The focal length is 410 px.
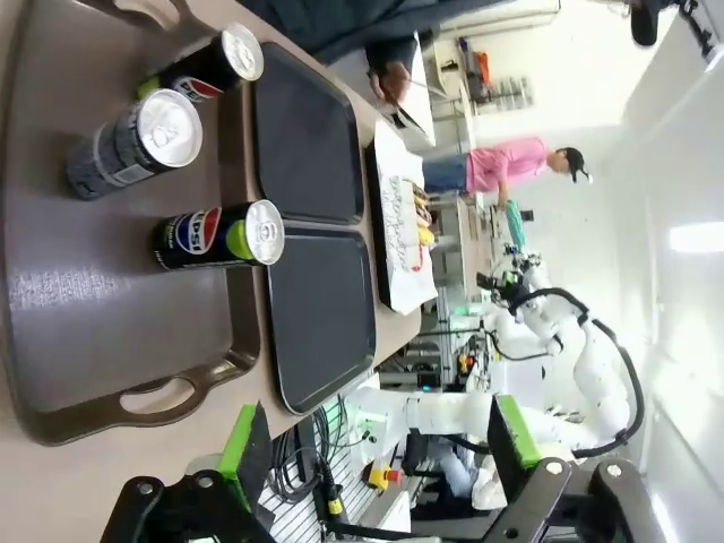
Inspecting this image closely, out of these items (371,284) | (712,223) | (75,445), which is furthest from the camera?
(712,223)

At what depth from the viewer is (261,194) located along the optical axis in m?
0.52

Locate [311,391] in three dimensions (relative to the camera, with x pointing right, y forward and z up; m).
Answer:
(-0.074, 0.588, -0.169)

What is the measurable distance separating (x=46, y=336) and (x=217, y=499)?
0.24 meters

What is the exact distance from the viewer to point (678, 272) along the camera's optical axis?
2.86 meters

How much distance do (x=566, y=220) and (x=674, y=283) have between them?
1.77 meters

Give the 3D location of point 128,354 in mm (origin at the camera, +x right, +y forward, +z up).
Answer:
(-200, 309, -66)

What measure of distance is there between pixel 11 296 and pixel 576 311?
1154 mm

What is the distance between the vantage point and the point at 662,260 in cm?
317.7

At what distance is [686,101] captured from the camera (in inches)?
90.36

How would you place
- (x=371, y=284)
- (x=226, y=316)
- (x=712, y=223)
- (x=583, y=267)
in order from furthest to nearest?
(x=583, y=267) → (x=712, y=223) → (x=371, y=284) → (x=226, y=316)

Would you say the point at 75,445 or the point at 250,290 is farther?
the point at 250,290

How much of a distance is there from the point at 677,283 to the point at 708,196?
37.44 inches

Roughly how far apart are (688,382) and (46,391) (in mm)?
3924

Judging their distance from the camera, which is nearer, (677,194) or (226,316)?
(226,316)

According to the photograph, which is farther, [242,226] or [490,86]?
[490,86]

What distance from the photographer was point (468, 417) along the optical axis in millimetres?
1016

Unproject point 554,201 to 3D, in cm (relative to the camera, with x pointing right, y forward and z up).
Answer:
(234.0, 454.7, 91.5)

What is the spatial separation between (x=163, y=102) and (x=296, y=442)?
2.421 ft

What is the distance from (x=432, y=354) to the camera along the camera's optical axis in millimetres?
2928

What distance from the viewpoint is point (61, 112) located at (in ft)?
0.81

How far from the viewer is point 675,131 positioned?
2585 millimetres

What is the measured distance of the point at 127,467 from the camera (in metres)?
0.29
